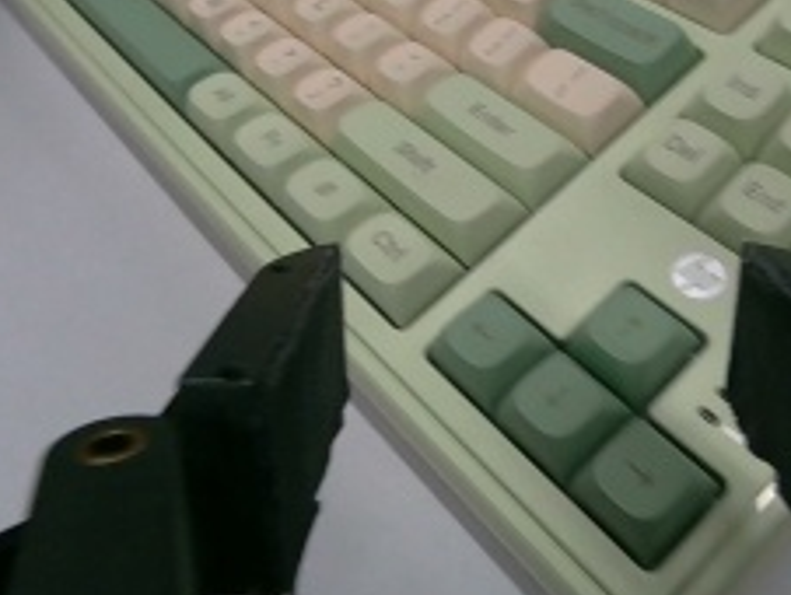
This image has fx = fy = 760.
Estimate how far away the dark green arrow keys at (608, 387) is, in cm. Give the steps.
Actual size: about 3.5 cm
Endpoints: (539, 460), (675, 319)
Size in the image = sqrt((675 - 539)^2 + (460 - 319)^2) = 196 px
Distance = focal length * actual size / size in the image = 760 * 3.5 / 196 = 13.6 cm
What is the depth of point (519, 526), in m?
0.128
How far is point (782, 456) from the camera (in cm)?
8.6
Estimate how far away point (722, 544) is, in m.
0.121
